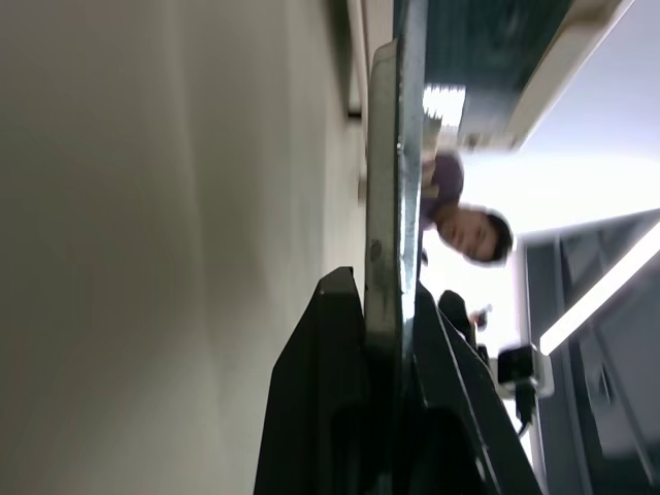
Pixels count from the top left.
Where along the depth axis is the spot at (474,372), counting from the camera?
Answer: 6.4 cm
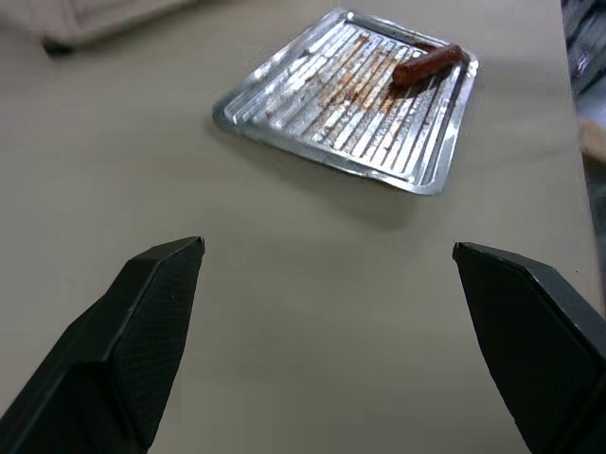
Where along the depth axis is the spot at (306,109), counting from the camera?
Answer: 24.0 cm
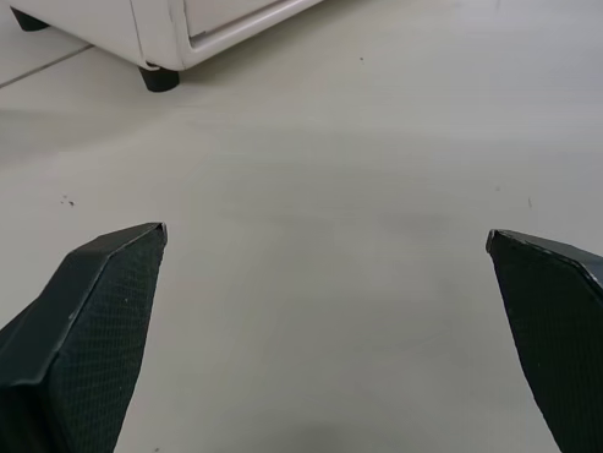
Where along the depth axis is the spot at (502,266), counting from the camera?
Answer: 9.8 cm
